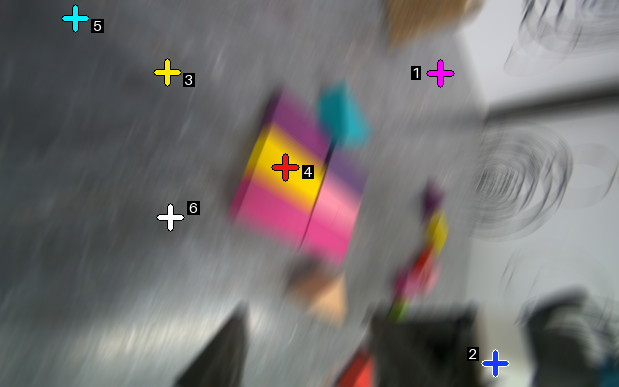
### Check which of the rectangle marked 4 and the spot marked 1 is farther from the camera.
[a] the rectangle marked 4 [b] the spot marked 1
b

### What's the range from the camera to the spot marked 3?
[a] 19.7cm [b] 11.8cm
b

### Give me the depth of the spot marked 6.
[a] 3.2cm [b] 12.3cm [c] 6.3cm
b

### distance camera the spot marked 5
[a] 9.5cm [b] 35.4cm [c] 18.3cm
a

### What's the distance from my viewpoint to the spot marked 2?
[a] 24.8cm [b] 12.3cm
b

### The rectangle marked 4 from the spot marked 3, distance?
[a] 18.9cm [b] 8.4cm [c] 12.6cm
b

